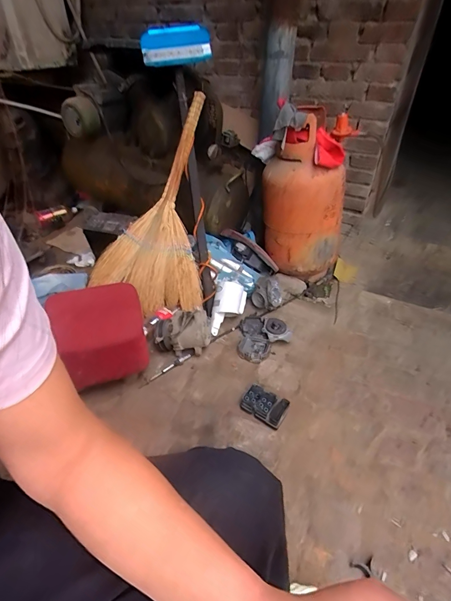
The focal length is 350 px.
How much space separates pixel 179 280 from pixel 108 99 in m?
0.903

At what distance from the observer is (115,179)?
62.42 inches

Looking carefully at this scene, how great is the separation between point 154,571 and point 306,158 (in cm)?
120.6

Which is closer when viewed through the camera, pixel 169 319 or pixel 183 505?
pixel 183 505

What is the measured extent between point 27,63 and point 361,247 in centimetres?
178.1

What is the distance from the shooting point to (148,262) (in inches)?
49.29

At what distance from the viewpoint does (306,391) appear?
1052mm

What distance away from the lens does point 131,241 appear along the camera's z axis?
123.1 cm

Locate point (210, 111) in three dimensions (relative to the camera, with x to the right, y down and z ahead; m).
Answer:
(-0.066, -0.845, 1.544)

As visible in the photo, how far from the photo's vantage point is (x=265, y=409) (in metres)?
0.950

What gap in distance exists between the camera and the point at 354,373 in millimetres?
1103

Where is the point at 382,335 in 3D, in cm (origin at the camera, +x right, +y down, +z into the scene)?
(56.3, 12.6, 125.3)

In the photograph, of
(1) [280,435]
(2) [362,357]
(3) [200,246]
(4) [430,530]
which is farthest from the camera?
(3) [200,246]

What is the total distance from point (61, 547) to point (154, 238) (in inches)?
40.78

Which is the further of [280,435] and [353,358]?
[353,358]

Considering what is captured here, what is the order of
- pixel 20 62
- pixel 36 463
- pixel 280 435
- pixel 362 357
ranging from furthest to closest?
pixel 20 62 > pixel 362 357 > pixel 280 435 > pixel 36 463

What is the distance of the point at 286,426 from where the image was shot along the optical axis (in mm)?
958

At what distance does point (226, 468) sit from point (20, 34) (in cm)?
202.6

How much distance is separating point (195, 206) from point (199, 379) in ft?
2.131

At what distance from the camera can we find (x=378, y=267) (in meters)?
1.631

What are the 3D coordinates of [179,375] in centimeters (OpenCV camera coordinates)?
(-14.4, 23.7, 110.1)

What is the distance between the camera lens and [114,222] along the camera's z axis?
1.429m

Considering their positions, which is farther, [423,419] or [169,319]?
[169,319]
